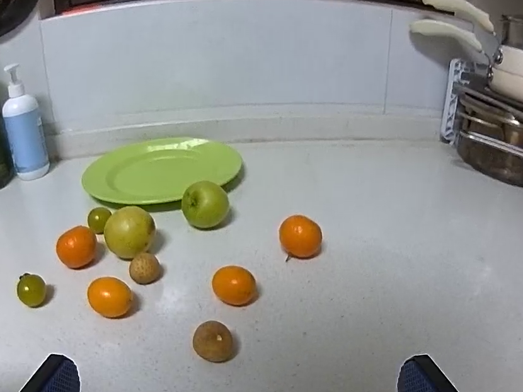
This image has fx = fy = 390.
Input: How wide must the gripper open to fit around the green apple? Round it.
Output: 5 cm or so.
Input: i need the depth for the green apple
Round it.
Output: I'd say 39 cm.
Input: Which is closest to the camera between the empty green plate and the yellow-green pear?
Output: The yellow-green pear.
